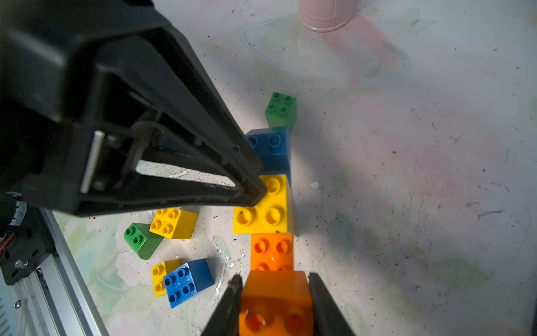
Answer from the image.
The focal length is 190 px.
The width across the blue brick near 187,280 works out to 1.2 in.
The z-distance from the camera to the blue brick near 187,280 is 7.9 in.
The distance between the lens and the yellow brick near 174,222 is 8.7 in.
